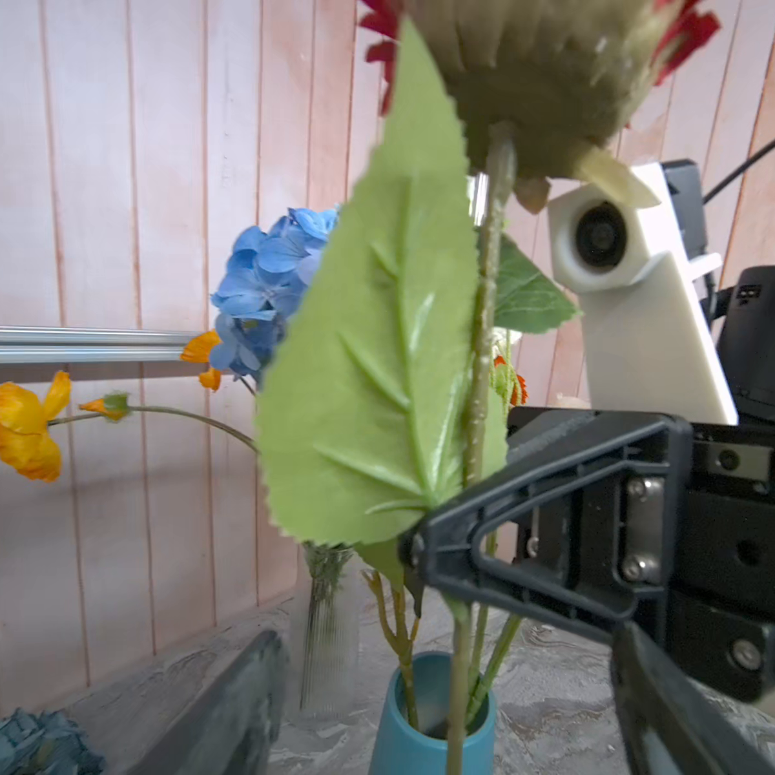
Moving straight along its axis, the tool tip reaches the level of the blue hydrangea at pixel (274, 262) after 17.5 cm.
To bring the tool in line with the blue hydrangea at pixel (274, 262), nudge it left.
The end effector points straight at the blue vase at pixel (408, 752) after shifting 2.0 cm to the left and 20.0 cm down.
To line the gripper up with the blue hydrangea at pixel (274, 262) in its own frame, it must move 4.5 cm up.
